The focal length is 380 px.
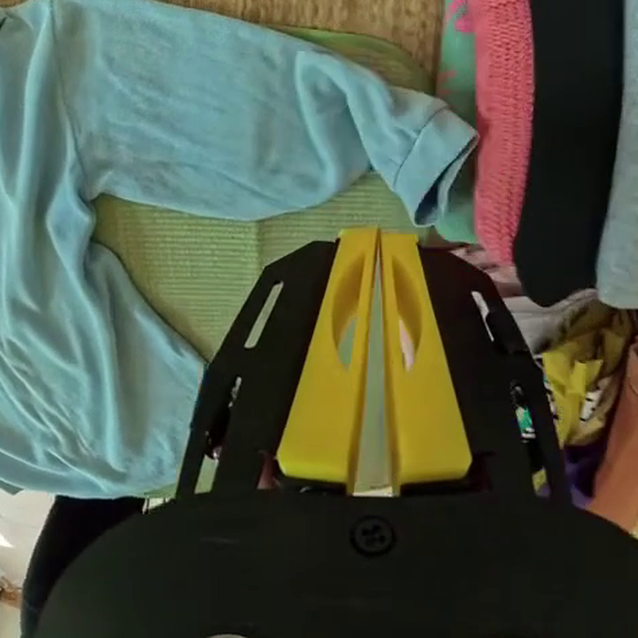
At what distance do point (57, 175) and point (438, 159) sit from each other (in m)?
0.390

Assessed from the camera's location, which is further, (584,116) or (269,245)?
(269,245)

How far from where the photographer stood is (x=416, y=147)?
285mm

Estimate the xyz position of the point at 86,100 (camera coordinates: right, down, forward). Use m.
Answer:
(-0.241, -0.201, 0.302)

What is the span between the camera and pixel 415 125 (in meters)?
0.280

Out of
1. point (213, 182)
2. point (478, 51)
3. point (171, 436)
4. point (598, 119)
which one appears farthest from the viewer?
point (171, 436)

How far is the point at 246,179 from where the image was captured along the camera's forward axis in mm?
368

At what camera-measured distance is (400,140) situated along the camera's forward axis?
0.957 feet

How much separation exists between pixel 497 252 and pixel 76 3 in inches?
18.66

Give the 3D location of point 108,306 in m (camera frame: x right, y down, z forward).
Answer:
(-0.250, -0.006, 0.420)

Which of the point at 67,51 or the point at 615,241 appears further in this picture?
the point at 67,51

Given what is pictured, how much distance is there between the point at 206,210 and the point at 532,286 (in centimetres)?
32.4

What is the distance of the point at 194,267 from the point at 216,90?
0.627 feet

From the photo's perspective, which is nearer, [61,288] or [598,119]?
[598,119]

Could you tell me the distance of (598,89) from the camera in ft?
0.521

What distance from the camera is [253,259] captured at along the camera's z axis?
1.369 feet

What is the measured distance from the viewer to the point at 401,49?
1.014 ft

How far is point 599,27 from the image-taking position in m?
0.138

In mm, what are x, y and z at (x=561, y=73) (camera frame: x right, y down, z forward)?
(153, -151, 173)

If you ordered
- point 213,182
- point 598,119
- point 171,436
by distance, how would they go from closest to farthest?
point 598,119
point 213,182
point 171,436

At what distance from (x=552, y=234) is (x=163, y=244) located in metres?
0.382

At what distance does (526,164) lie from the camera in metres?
0.244

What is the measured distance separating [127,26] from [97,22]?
0.033 metres
